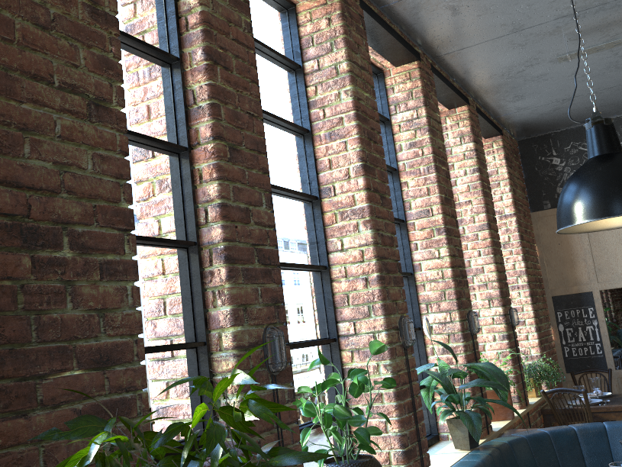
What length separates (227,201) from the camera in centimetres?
212

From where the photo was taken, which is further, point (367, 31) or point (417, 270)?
point (417, 270)

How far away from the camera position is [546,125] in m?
6.88

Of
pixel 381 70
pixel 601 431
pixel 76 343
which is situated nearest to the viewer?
pixel 76 343

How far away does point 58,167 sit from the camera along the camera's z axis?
1.51 meters

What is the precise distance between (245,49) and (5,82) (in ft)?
3.64

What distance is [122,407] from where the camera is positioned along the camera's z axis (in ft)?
5.07

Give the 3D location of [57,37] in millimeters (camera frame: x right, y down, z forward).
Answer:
(-607, -468, 1563)

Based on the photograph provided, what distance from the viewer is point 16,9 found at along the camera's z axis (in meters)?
1.46

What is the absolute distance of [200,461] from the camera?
3.59 ft

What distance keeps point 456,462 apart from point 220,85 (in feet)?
7.71

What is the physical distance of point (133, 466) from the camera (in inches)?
60.9

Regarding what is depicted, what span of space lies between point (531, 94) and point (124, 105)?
4.78 metres

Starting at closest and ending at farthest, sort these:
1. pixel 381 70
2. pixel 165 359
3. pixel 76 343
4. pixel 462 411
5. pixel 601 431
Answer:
pixel 76 343 < pixel 165 359 < pixel 462 411 < pixel 601 431 < pixel 381 70

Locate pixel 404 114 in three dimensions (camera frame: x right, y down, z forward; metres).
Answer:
(0.61, -0.78, 4.43)

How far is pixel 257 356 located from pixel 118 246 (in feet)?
2.16

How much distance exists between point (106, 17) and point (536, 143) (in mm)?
6201

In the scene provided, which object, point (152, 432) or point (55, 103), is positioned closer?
point (152, 432)

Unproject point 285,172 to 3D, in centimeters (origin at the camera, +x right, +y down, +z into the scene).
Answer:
(-12, -28, 310)

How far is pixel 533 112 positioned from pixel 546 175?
1005 mm

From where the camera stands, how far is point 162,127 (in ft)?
6.91

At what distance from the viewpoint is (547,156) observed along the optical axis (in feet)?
23.4

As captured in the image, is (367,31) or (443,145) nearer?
(367,31)
